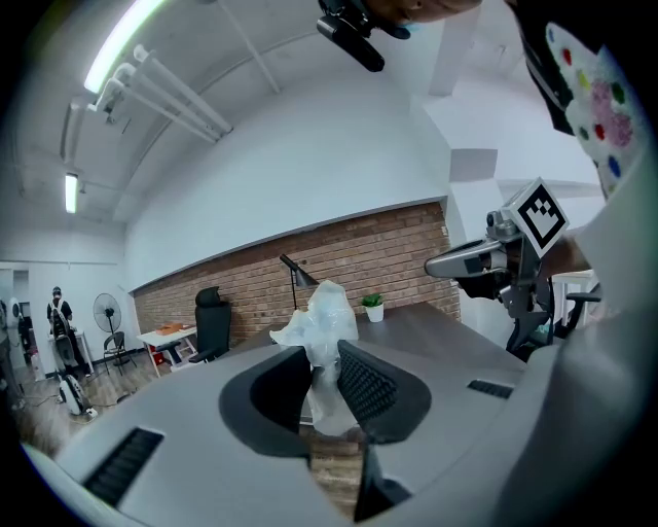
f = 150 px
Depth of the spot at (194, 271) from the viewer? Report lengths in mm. 1470 millimeters
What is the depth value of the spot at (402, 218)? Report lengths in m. 1.032 meters
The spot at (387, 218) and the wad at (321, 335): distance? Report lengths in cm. 110.7 centimeters
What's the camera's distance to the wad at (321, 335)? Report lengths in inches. 4.4 inches
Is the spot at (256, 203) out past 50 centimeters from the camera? Yes
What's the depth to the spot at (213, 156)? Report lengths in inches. 50.3 inches
